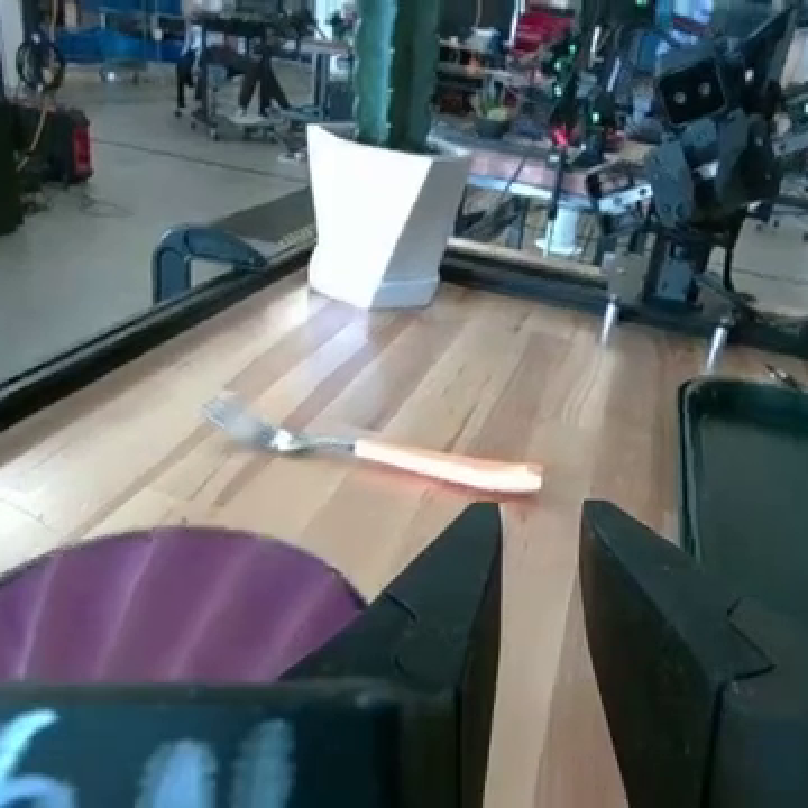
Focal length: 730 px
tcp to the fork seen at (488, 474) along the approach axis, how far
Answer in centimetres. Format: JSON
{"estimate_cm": 28.4}
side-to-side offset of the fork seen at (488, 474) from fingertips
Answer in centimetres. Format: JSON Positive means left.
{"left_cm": 0.7}
